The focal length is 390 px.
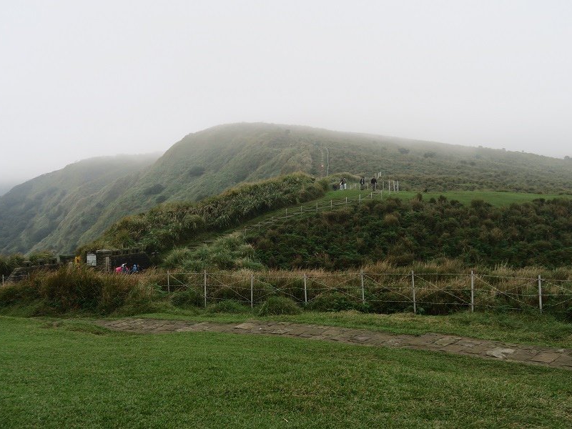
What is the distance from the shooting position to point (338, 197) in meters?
30.0

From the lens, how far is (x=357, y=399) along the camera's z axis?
15.0ft

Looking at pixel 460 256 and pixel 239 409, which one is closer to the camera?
pixel 239 409

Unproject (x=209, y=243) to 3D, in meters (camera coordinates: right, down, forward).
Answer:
(-4.82, 1.82, 24.48)

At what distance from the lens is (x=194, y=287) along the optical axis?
1328 cm

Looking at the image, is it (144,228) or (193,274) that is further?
(144,228)

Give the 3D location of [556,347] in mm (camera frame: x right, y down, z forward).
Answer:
(4796, 2353, 7056)

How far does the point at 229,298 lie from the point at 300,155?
46279 mm

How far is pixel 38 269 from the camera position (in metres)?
17.9

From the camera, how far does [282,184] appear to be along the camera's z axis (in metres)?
33.4

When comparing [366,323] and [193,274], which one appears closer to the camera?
[366,323]

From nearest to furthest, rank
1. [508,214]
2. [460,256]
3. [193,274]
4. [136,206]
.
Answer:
[193,274] < [460,256] < [508,214] < [136,206]

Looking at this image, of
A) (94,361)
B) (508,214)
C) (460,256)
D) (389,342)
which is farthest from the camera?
(508,214)

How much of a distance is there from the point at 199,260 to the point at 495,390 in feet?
52.8

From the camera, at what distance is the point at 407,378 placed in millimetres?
5245

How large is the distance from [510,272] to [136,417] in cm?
1163

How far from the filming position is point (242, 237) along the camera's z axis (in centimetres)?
2409

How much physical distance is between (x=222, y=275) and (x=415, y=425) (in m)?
10.3

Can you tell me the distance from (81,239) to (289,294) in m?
45.3

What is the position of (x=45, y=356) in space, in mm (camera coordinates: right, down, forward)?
(-3965, 2338, 6381)

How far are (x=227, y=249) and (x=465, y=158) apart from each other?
5667 centimetres

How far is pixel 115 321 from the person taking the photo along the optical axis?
10238 mm

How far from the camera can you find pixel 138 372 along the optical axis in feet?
18.0
